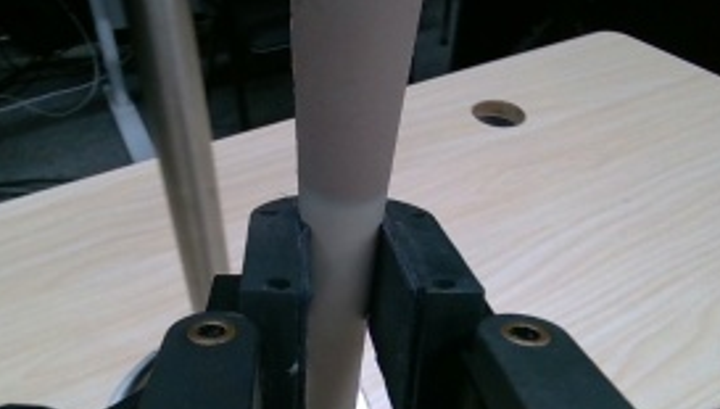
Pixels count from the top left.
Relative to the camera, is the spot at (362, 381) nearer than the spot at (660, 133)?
Yes.

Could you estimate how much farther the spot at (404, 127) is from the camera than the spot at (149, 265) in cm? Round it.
Depth difference is 16 centimetres.

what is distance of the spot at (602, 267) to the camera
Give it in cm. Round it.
Its depth is about 42 centimetres.

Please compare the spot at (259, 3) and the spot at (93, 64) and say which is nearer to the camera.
The spot at (259, 3), it seems.

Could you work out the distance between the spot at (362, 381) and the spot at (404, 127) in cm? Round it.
Roughly 29 centimetres.

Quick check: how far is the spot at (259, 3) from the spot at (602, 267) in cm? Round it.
Straight line: 110 centimetres.

